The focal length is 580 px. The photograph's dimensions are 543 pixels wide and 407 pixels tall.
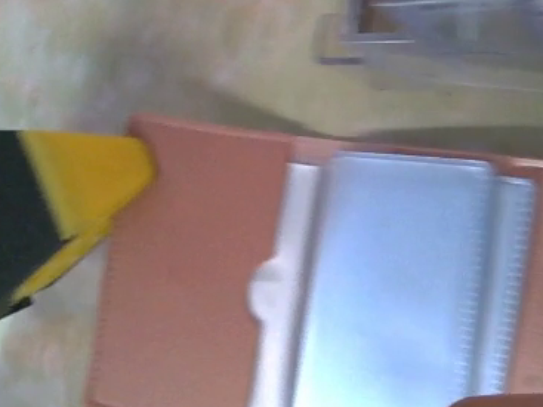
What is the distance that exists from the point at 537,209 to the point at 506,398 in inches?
2.06

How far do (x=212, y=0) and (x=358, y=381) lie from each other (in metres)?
0.15

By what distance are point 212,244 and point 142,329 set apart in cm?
3.7

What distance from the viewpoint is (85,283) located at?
284mm

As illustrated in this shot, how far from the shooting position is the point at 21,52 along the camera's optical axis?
1.115 feet

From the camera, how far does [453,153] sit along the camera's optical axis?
15.1cm

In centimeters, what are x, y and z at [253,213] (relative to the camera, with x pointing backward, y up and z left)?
(-19.1, -0.4, 0.5)

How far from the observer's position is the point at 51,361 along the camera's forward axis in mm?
305

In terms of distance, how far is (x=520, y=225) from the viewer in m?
0.13

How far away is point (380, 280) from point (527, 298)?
0.129 feet

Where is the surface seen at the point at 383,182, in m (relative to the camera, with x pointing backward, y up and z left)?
(-0.157, 0.006, -0.031)

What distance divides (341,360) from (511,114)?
0.08 m

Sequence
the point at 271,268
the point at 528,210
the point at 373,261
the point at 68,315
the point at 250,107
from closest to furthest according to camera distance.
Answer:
the point at 528,210
the point at 373,261
the point at 271,268
the point at 250,107
the point at 68,315

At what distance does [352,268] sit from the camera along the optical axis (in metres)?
0.16

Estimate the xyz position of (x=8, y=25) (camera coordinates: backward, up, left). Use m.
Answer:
(-0.353, 0.104, 0.153)

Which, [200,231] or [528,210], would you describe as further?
[200,231]

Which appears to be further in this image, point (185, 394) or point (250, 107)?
point (250, 107)

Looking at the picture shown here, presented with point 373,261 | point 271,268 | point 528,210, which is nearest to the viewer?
point 528,210

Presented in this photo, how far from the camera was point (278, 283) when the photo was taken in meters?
0.18

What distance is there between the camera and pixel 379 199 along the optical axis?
6.20 inches

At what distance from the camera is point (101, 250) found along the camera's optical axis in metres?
0.28

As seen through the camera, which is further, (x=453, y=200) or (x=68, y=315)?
(x=68, y=315)

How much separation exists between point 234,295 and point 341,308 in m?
0.04
